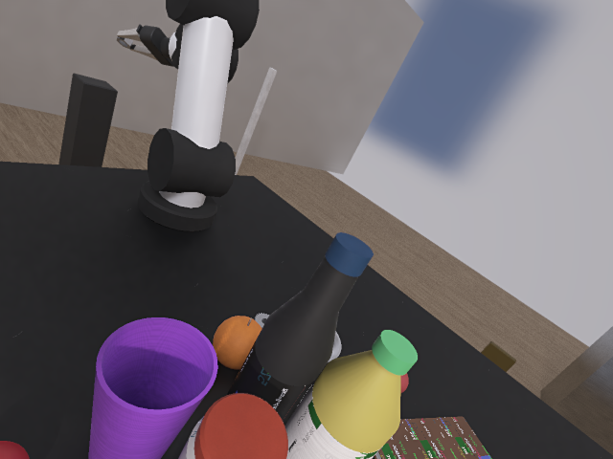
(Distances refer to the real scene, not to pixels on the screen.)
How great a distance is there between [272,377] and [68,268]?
309 millimetres

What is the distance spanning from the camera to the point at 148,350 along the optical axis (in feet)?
0.88

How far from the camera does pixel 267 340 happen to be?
25.3 cm

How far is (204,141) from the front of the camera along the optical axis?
546 mm

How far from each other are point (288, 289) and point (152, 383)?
0.30m

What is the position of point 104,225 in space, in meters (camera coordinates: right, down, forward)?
(-0.304, -0.006, 0.497)

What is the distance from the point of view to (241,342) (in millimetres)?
356

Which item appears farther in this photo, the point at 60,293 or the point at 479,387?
the point at 479,387

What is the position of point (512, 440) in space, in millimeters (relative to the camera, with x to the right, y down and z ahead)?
(308, 315, 492)

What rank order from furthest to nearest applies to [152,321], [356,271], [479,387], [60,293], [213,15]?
[479,387]
[213,15]
[60,293]
[152,321]
[356,271]

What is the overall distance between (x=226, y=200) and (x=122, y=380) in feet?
1.74

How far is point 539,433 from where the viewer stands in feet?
1.75

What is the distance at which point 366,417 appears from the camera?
0.756ft

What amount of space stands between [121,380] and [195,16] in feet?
1.67

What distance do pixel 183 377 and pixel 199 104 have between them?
0.42 meters

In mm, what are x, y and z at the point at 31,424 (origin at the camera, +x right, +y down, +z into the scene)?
(-215, 152, 258)

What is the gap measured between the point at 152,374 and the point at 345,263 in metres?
0.19

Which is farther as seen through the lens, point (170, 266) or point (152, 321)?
point (170, 266)

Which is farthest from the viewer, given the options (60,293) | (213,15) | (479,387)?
(479,387)

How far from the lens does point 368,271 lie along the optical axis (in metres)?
0.77

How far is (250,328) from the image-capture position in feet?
1.22

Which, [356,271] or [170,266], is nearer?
[356,271]

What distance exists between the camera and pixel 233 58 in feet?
2.48
